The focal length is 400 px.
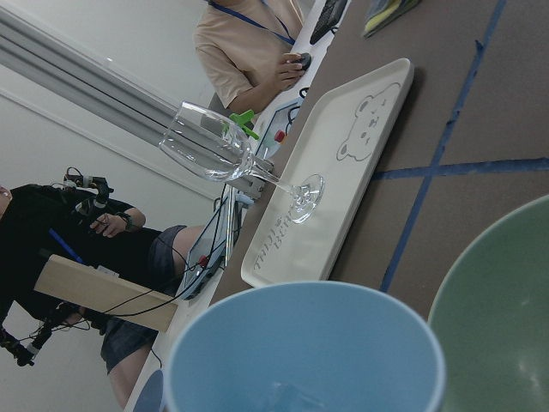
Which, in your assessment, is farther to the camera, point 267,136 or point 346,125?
point 267,136

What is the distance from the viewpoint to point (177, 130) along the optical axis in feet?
1.455

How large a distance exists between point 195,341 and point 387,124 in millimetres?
328

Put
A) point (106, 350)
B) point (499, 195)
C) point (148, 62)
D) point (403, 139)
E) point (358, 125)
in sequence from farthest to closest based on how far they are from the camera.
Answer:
point (148, 62) → point (106, 350) → point (358, 125) → point (403, 139) → point (499, 195)

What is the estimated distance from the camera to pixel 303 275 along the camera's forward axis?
44.8cm

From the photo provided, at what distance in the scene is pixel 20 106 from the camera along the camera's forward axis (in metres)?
2.212

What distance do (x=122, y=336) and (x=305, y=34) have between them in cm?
125.5

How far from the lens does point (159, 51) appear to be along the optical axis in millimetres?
2487

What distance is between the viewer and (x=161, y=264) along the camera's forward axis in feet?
4.764

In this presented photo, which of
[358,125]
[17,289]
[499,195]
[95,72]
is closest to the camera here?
[499,195]

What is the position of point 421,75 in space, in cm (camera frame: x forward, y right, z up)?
(42.5, 15.6, 14.2)

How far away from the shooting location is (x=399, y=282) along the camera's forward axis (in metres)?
0.318

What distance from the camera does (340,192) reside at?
1.508 ft

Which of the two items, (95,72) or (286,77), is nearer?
(95,72)

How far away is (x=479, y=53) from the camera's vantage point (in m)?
0.357

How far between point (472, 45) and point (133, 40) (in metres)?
2.461

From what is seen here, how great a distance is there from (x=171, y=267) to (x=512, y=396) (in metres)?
1.344

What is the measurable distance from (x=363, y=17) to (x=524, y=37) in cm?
38.9

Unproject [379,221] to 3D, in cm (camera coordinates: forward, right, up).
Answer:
(37.5, 9.8, -1.2)

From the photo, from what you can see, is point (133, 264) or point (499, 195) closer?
point (499, 195)

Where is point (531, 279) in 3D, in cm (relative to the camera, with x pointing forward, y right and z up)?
(19.9, 12.8, -3.6)

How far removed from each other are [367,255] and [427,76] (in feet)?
0.654

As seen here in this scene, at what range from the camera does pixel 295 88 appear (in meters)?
1.197
